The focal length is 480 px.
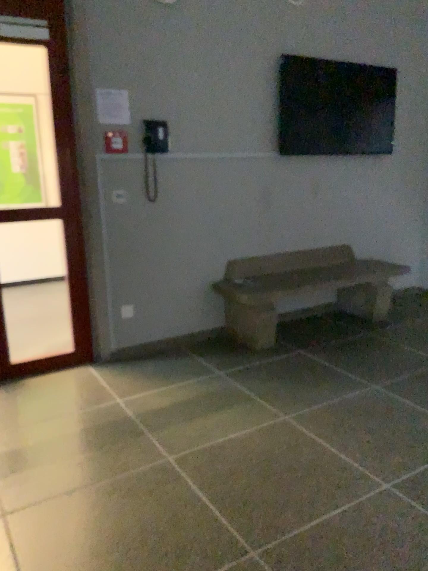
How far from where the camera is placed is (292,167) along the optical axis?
13.0 feet

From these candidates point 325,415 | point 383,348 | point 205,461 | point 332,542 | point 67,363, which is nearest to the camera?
point 332,542

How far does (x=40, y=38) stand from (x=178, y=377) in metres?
2.24

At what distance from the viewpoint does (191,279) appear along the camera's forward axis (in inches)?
145

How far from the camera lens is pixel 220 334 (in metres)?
3.85

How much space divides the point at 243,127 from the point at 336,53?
3.63 feet

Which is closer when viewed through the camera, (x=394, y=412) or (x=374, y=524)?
(x=374, y=524)

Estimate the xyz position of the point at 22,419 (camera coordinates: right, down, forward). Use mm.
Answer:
(-1039, 763, 2619)

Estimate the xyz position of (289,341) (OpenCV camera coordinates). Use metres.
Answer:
(0.59, 0.48, 3.71)

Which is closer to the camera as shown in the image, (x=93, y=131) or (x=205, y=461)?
(x=205, y=461)

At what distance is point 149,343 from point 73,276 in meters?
0.76

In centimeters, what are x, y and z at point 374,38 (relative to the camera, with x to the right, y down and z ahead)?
(140, -208, 416)

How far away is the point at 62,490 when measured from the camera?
6.64 feet

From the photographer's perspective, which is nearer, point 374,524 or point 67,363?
point 374,524

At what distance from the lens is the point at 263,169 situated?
3.83m

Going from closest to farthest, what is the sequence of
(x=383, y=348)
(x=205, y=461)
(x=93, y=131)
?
(x=205, y=461) → (x=93, y=131) → (x=383, y=348)

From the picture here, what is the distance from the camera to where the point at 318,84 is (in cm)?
386

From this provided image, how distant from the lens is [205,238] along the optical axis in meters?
3.68

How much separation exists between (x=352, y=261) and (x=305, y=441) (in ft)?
7.77

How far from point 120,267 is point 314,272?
5.20 ft

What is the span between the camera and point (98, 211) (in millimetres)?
3230

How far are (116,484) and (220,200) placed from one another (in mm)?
2248

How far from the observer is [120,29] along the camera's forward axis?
10.0 ft
